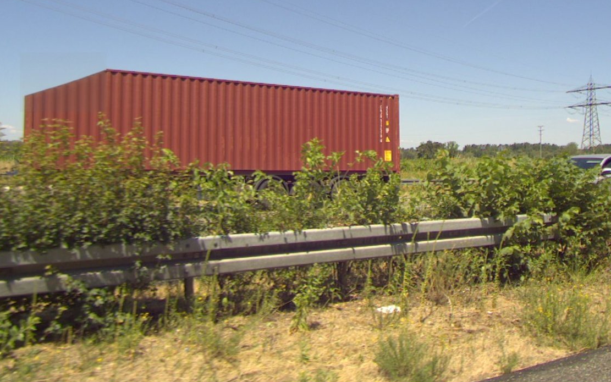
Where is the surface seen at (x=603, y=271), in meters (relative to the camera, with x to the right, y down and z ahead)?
(3.37, 0.88, 6.05)

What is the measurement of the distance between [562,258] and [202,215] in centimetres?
426

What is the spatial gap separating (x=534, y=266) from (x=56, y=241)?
431 centimetres

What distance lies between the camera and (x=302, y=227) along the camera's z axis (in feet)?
15.7

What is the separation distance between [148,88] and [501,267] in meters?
12.7

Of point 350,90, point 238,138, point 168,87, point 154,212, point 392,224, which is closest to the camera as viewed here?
point 154,212

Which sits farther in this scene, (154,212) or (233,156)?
(233,156)

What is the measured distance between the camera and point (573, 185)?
236 inches

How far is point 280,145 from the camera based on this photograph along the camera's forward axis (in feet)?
58.3

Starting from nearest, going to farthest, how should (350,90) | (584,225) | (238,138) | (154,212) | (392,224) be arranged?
(154,212) < (392,224) < (584,225) < (238,138) < (350,90)

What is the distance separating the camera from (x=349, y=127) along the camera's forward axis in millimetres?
19021

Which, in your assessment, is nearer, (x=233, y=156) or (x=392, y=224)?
(x=392, y=224)

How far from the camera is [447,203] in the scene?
18.8ft

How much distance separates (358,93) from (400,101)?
6.27 feet

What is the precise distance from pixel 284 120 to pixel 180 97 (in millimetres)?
3477

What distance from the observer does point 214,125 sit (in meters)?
16.8

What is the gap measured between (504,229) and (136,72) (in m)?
12.7

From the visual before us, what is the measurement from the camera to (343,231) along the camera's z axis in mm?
4936

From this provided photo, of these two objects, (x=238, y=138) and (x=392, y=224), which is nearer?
(x=392, y=224)

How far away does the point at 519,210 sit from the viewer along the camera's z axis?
19.8 feet

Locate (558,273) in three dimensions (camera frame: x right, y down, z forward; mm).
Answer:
(2628, 825, 5578)

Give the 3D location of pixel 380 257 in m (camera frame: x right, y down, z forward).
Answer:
(0.79, 0.67, 5.75)

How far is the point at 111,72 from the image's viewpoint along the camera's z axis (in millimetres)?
15284
